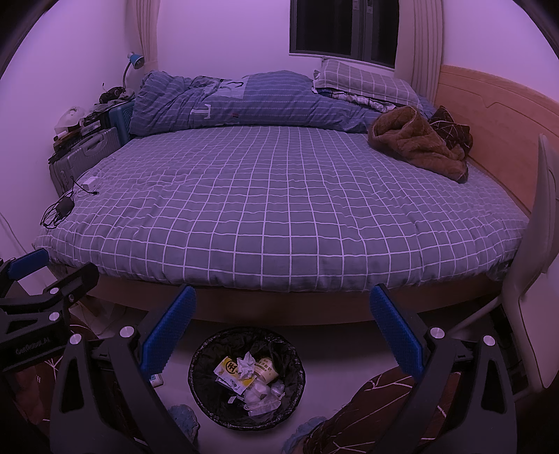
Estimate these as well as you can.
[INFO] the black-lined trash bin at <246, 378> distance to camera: 51.0cm
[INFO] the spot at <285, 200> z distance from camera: 49.4cm
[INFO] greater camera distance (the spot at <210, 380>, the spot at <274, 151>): the spot at <274, 151>
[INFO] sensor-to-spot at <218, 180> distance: 57.1cm
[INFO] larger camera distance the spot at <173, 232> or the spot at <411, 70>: the spot at <411, 70>
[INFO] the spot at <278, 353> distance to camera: 49.1cm
